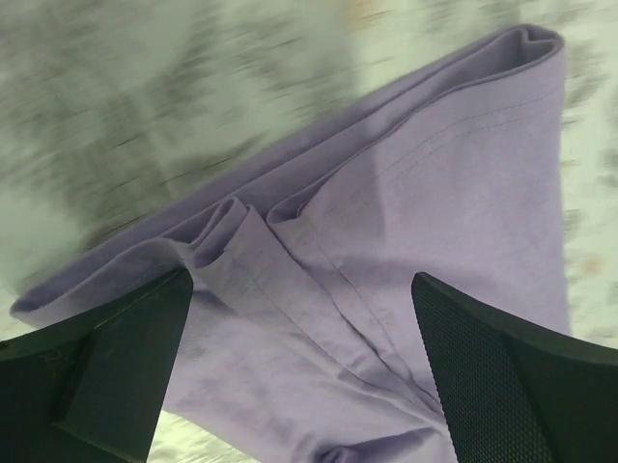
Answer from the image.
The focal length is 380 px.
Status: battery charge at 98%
(1) Determine whether the spot at (98, 27) is positioned farther from the camera than the cloth at (386, 251).
Solution: No
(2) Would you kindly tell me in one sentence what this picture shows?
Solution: The picture shows a wrinkled light purple cloth on a pale patterned surface, with two dark gripper fingers over it.
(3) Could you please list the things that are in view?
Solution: In view are a light purple cloth, two dark gripper fingers and a pale patterned surface.
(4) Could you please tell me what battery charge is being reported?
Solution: The reported battery charge is 98%.
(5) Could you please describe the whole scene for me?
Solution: A light purple cloth with stitched hems lies folded and wrinkled on a pale surface with a blurry grey-green pattern. Two dark gripper fingers reach in from the lower left and lower right, on either side of a raised fold in the cloth.
